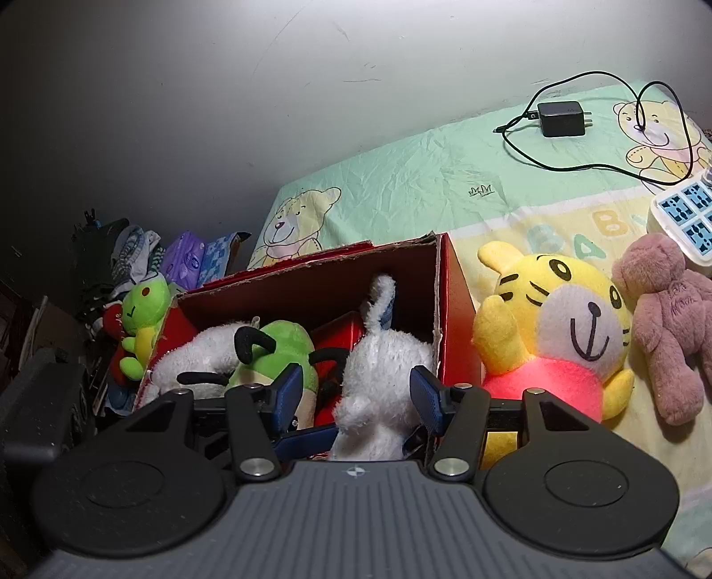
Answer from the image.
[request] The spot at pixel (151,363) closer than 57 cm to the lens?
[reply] yes
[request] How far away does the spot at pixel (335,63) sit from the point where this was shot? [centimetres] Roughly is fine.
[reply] The depth of the spot at pixel (335,63) is 43 cm.
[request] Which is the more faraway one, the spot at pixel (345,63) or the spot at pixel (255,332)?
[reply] Of the two, the spot at pixel (345,63) and the spot at pixel (255,332), the farther is the spot at pixel (345,63).
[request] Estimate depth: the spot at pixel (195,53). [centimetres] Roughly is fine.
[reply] The distance between the lens and the spot at pixel (195,53) is 41 cm.
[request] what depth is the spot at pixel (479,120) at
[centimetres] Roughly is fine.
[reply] The spot at pixel (479,120) sits 46 cm from the camera.
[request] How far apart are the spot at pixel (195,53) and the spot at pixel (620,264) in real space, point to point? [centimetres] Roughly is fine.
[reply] A straight line from the spot at pixel (195,53) to the spot at pixel (620,264) would be 66 cm long.
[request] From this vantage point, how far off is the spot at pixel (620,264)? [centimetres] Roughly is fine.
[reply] The spot at pixel (620,264) appears at a camera distance of 22 cm.
